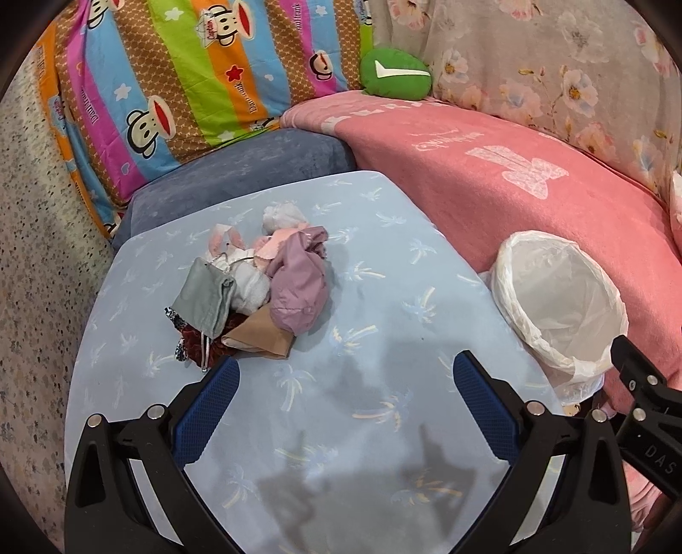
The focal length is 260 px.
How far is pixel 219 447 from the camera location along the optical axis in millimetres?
191

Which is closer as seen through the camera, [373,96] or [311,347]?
[311,347]

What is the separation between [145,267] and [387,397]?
46.9 cm

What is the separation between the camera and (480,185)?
42.9 centimetres

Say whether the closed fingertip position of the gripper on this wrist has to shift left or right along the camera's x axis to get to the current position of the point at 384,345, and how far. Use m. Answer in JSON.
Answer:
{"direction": "right", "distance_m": 0.038}

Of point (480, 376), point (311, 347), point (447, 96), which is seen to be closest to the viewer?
point (480, 376)

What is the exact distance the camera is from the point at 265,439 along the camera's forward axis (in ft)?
0.655

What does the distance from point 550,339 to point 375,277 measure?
39.7 centimetres

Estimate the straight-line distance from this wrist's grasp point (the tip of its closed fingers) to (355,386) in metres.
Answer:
0.123

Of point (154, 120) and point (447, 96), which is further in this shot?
point (447, 96)

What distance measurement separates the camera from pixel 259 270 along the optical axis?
0.283m

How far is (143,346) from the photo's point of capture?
0.272 m

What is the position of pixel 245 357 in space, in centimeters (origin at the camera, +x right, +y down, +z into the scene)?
(-10.9, 8.5, 26.0)

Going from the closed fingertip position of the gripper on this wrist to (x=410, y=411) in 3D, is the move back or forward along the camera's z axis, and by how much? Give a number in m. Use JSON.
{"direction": "forward", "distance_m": 0.080}

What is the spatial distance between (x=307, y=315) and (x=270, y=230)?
7.63 inches

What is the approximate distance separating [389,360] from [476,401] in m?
0.165

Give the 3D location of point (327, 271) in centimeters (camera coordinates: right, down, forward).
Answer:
(-2.5, -1.0, 33.8)

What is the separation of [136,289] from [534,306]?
2.432 feet

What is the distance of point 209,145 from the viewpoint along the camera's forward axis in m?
0.792

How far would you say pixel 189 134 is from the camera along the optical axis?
0.702m

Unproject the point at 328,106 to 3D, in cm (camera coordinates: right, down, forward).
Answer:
(-7.3, -68.4, 87.4)

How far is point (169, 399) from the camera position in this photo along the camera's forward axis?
0.735 feet

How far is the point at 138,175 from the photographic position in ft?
2.122

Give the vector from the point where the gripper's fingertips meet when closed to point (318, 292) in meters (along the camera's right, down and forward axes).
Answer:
(-0.026, -0.022, 0.109)

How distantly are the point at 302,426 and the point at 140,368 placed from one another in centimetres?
23.4

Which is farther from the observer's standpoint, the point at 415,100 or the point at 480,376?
the point at 415,100

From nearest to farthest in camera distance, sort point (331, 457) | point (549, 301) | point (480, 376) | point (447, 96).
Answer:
point (480, 376)
point (331, 457)
point (549, 301)
point (447, 96)
